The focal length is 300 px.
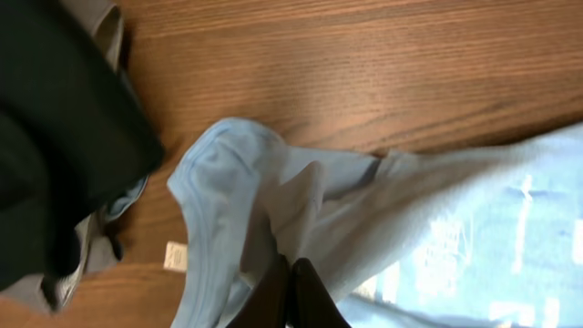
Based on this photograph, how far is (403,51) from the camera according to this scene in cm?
26.4

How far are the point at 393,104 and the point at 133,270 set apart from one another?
0.30 metres

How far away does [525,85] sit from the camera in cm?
26.4

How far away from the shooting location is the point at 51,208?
16.0 cm

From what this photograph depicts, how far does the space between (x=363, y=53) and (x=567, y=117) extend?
0.638 ft

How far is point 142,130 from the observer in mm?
203

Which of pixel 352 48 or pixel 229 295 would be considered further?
pixel 229 295

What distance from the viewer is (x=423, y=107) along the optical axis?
0.880 feet

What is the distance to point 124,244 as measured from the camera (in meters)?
0.29

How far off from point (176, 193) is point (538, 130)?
34.1 centimetres

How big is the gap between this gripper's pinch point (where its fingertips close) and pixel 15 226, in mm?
160

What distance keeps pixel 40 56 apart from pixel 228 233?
7.53 inches

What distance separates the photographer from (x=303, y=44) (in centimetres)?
26.5

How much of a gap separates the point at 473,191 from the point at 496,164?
1.26 inches

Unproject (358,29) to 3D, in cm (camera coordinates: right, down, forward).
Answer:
(5.8, -12.0, 26.3)

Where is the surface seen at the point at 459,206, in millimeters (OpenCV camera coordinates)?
(150, 37, 264)

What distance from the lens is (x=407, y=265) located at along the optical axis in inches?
11.12

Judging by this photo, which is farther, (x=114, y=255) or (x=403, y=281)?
(x=403, y=281)

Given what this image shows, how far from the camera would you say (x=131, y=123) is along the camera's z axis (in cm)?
19.7

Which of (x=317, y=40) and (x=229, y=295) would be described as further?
(x=229, y=295)

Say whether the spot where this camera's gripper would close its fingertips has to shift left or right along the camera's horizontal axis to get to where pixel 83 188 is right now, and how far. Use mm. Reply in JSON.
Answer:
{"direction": "left", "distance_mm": 134}

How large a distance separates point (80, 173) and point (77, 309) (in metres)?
0.20

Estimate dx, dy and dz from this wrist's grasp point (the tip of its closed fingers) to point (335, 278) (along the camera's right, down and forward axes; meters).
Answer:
(0.040, 0.069, 0.173)

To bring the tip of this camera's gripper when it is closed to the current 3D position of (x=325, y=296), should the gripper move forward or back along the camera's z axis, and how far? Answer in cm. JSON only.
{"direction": "back", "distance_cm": 2.8}

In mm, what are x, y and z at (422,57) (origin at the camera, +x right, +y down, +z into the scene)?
(116, -96, 264)
